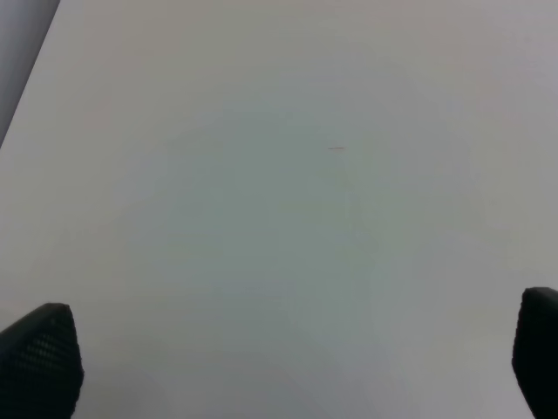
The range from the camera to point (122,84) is 491 millimeters.
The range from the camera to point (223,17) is 539 millimeters.
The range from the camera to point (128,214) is 419 millimeters.
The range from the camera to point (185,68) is 501 millimeters.
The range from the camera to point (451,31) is 525 millimeters.
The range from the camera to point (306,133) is 458 millimeters.
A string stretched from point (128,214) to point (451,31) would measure 353 millimeters.
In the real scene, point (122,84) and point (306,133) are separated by 178 millimeters, point to point.
